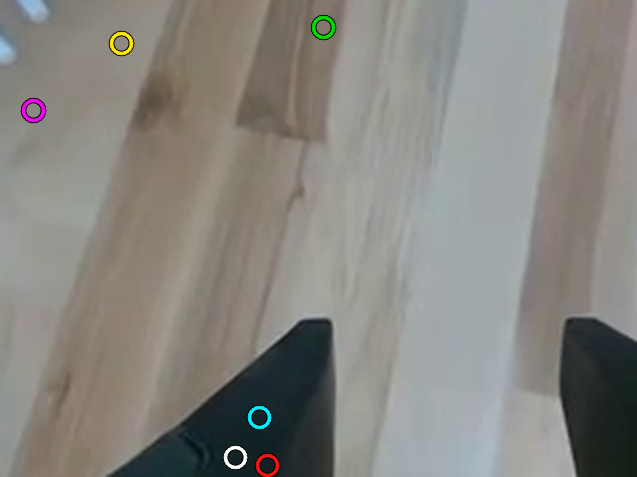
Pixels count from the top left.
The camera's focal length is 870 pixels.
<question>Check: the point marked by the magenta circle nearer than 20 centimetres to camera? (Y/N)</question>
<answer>N</answer>
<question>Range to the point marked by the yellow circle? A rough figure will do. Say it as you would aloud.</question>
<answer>Thirty-eight centimetres</answer>
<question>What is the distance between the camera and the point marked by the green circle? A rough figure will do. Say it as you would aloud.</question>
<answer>Thirty-eight centimetres</answer>
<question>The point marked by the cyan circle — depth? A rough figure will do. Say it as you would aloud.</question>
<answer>Eight centimetres</answer>
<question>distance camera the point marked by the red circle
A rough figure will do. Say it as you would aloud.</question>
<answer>Seven centimetres</answer>
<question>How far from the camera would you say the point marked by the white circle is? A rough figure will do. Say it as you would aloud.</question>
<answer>Seven centimetres</answer>
